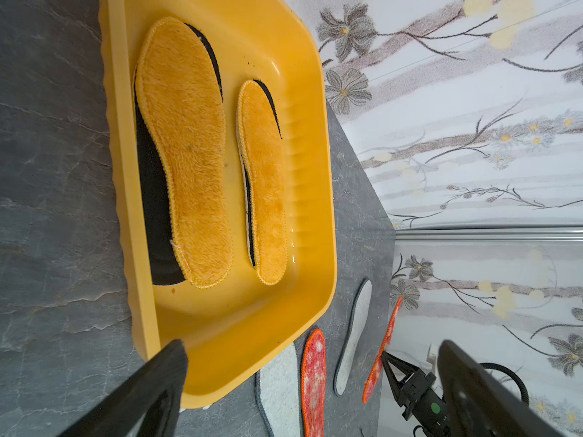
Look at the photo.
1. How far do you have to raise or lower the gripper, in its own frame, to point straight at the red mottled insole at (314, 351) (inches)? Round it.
11 in down
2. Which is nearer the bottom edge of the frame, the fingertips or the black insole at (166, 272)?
The fingertips
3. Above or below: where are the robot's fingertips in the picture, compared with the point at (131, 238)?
Below
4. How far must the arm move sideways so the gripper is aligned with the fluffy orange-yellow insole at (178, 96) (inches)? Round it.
5 in to the left
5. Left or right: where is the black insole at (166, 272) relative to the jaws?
Left
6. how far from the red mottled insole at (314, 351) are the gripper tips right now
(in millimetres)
354 mm
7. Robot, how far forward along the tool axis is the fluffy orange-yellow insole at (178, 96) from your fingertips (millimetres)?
171 mm
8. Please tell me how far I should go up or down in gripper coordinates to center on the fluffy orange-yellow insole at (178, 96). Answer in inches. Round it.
3 in up
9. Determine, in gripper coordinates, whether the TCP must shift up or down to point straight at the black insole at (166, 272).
Down
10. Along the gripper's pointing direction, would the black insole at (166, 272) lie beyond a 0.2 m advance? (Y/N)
N
